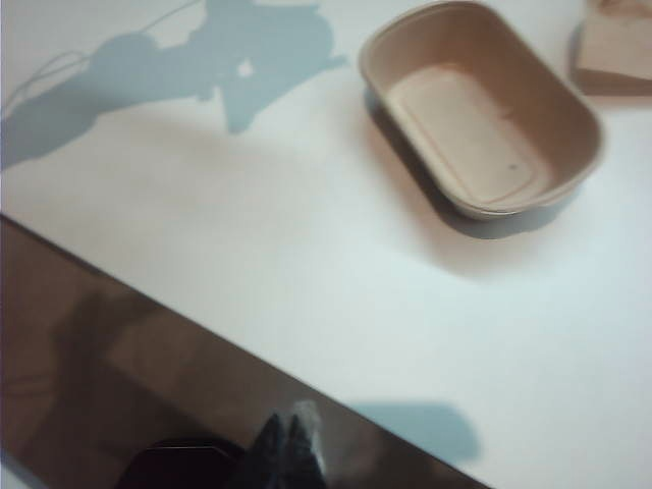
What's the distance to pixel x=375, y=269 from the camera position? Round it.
13 in.
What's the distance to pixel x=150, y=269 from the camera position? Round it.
14 in.
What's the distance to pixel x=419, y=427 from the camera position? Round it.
11 in.
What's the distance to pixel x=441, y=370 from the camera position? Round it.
12 in.
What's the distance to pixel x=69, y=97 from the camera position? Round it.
18 in.
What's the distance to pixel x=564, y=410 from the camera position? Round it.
11 in.
